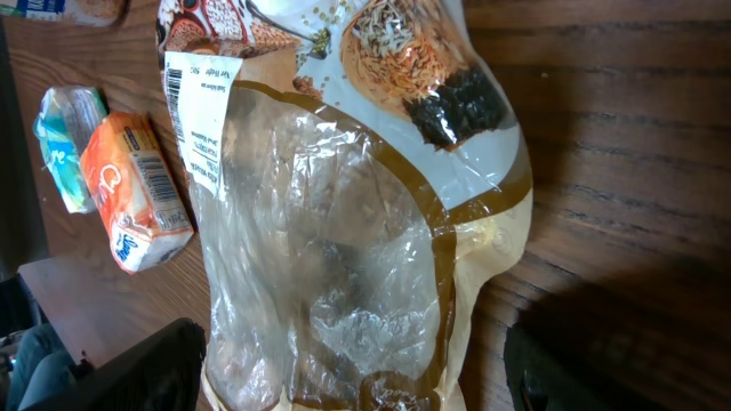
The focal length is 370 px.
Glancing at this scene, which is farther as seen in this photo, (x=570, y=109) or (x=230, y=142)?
(x=230, y=142)

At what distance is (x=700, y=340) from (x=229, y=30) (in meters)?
0.137

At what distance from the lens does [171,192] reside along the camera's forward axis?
0.192m

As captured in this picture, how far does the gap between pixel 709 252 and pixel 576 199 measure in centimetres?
2.4

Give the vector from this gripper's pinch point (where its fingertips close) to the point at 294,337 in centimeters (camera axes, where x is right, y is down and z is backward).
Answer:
(-2.0, 0.6, -1.7)

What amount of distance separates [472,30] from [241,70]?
59 millimetres

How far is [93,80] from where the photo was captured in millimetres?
247

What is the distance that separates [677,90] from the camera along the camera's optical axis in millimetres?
67

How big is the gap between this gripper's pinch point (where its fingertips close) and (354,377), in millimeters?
19

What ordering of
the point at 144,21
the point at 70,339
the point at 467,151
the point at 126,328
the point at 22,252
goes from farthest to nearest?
the point at 70,339, the point at 22,252, the point at 126,328, the point at 144,21, the point at 467,151

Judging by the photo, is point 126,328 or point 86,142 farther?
point 126,328

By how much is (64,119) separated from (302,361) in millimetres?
220

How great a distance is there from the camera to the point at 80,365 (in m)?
0.466

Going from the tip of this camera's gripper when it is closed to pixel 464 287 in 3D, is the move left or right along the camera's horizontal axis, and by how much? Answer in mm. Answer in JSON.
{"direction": "right", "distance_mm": 23}

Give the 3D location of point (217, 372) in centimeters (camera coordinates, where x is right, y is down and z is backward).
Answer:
(-5.7, 6.7, -14.6)

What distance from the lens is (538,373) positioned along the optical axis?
79 millimetres

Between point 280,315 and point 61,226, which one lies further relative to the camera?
point 61,226

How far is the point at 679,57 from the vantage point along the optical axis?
0.066 meters

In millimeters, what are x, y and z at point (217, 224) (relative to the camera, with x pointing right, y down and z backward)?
(-45, 6, -116)

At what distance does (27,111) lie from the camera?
0.378m

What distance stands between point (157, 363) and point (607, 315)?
0.095 m

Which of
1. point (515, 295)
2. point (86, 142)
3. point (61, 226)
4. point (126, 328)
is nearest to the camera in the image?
point (515, 295)

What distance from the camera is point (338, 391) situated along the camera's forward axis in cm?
10.9

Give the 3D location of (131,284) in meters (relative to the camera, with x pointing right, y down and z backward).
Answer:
(-0.181, 0.064, -0.289)

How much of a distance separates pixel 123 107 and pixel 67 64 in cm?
9.8

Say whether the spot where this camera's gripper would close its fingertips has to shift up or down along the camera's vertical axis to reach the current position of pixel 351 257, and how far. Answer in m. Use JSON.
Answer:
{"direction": "up", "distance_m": 0.021}

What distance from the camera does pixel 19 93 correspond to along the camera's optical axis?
0.382 meters
